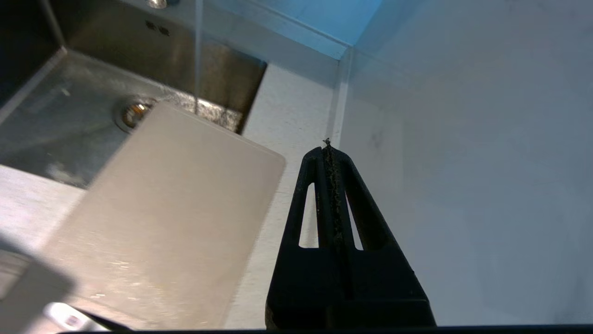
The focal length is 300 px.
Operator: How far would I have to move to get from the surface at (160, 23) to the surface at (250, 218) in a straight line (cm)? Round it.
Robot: Around 63 cm
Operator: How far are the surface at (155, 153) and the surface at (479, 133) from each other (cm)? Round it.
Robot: Around 45 cm
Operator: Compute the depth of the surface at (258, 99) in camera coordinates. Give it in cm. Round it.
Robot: Around 75 cm
